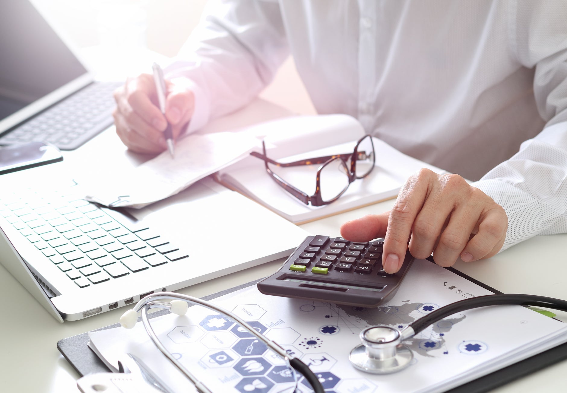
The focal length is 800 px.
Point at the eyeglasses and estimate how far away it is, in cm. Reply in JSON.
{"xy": [328, 172], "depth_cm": 88.9}
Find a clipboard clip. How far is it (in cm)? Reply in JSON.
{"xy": [124, 379], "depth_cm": 58.2}
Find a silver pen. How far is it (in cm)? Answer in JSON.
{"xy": [163, 104], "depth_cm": 98.2}
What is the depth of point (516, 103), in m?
1.046
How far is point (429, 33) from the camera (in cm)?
101.5
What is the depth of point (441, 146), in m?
1.079
